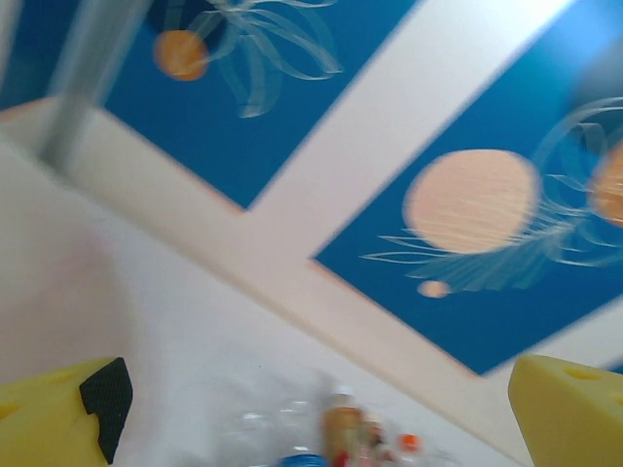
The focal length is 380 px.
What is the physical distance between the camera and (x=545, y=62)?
0.437m

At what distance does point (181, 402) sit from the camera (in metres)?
0.459

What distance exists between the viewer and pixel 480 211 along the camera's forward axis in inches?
21.33

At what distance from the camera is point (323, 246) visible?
0.600m

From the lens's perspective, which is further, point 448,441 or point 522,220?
point 448,441

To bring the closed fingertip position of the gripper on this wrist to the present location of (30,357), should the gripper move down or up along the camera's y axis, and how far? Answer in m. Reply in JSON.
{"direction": "down", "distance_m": 0.093}

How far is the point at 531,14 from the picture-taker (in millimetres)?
414

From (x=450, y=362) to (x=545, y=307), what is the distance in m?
0.192

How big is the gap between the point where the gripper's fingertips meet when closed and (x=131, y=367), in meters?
0.433

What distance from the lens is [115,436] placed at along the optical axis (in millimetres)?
90

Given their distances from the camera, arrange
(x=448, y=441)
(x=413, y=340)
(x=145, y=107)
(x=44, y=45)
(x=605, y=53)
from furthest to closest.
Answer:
(x=448, y=441)
(x=413, y=340)
(x=145, y=107)
(x=605, y=53)
(x=44, y=45)

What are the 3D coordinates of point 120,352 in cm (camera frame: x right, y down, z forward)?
(-22.8, 14.2, 45.2)

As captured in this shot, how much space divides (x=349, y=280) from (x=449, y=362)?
0.860 ft

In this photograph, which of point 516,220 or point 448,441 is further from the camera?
point 448,441

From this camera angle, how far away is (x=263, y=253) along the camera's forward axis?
2.026ft

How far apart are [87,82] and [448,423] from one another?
2.830 ft

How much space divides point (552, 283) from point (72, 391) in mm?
672

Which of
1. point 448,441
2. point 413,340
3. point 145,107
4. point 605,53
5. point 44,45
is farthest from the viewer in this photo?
point 448,441

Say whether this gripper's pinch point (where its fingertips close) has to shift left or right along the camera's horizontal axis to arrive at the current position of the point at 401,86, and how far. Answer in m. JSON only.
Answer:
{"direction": "right", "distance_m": 0.108}

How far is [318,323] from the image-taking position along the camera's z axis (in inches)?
26.95

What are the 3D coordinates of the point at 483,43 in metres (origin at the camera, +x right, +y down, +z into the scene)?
(0.195, -0.217, 0.433)

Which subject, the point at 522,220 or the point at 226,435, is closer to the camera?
the point at 226,435

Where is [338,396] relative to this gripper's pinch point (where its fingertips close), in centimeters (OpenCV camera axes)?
(3.8, 21.2, 48.1)

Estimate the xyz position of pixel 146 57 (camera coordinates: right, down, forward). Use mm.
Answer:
(-209, -221, 479)

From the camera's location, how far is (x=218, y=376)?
51.5 cm

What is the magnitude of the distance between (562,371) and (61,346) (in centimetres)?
47.9

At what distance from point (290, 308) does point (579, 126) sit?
0.498 metres
